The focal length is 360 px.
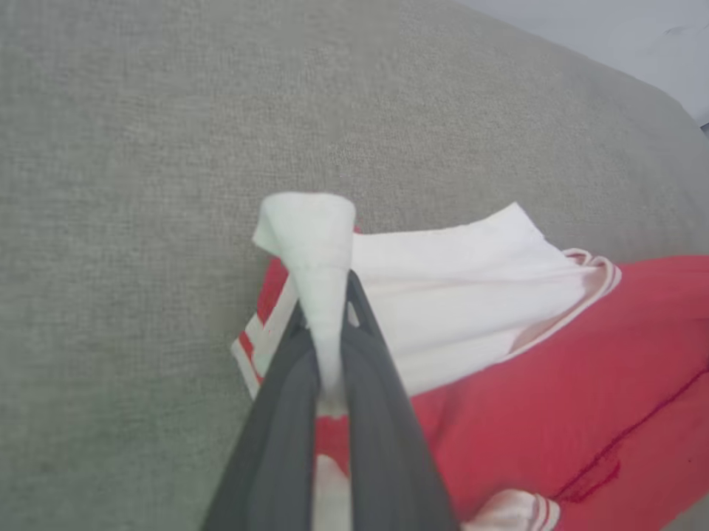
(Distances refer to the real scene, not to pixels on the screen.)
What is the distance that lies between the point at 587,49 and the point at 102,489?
845 millimetres

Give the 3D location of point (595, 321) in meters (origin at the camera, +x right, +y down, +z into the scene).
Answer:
(0.165, 0.038, 0.248)

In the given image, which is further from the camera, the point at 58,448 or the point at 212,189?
the point at 212,189

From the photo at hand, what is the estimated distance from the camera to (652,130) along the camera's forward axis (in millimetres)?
389

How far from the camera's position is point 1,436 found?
116mm

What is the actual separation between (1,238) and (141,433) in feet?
0.30

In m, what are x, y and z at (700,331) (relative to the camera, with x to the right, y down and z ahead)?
(0.302, 0.058, 0.310)

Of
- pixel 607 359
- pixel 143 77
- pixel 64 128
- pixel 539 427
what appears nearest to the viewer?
pixel 64 128

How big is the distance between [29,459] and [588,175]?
0.38m

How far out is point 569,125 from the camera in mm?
314

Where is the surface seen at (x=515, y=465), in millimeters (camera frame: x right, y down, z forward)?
(87, 109, 198)

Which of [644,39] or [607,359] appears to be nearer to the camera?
[607,359]

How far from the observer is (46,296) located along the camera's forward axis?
13.2cm

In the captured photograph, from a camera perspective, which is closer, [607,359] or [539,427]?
[539,427]

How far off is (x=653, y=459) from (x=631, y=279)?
4.77 inches

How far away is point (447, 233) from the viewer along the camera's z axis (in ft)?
0.71

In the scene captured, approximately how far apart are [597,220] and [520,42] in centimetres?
18.8

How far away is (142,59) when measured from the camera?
0.18m

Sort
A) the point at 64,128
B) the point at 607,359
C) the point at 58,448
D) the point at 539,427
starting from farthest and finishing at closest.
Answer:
the point at 607,359, the point at 539,427, the point at 64,128, the point at 58,448

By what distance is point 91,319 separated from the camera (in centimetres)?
13.6

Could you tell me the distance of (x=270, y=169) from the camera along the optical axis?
18.5 centimetres

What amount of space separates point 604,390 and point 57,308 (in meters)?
0.31

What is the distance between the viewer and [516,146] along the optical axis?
0.891 ft
